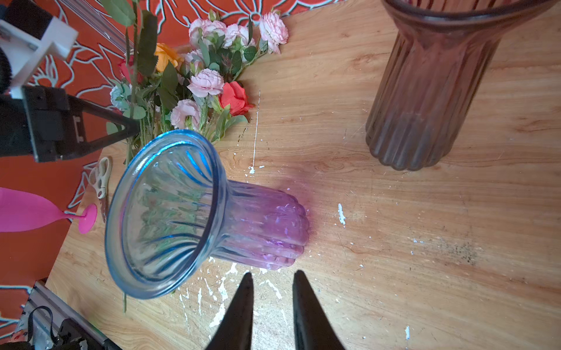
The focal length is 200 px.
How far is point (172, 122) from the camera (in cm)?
43.7
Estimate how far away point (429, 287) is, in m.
0.228
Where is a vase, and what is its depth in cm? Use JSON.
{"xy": [217, 209], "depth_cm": 11.3}
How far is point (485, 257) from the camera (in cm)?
21.7
